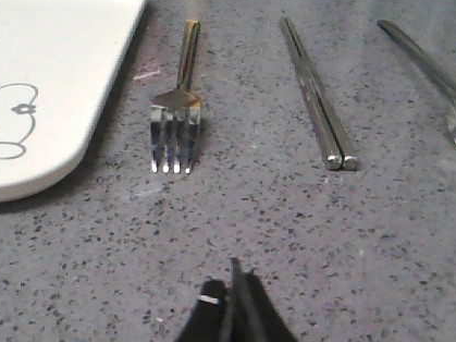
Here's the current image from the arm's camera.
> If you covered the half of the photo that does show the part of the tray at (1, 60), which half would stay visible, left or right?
right
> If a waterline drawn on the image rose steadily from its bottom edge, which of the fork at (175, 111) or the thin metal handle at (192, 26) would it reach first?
the fork
